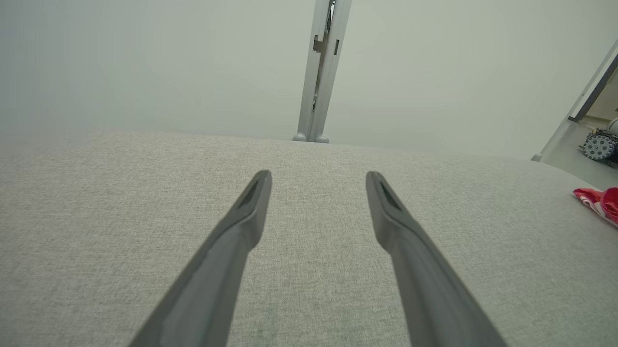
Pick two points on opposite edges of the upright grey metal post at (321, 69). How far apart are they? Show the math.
Real size ≈ 8.0 cm
Edges: (306, 67), (336, 72)
Size in pixels = √((336 - 306)² + (72 - 67)²) = 30 px
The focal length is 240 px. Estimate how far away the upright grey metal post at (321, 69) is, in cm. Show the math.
Depth = focal length × real size / size in pixels = 240 × 8.0 / 30 = 64.0 cm
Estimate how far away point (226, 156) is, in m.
0.295
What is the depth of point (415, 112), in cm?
73.0
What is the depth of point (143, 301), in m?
0.141
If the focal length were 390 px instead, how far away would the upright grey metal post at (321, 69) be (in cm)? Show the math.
Depth = focal length × real size / size in pixels = 390 × 8.0 / 30 = 104.0 cm
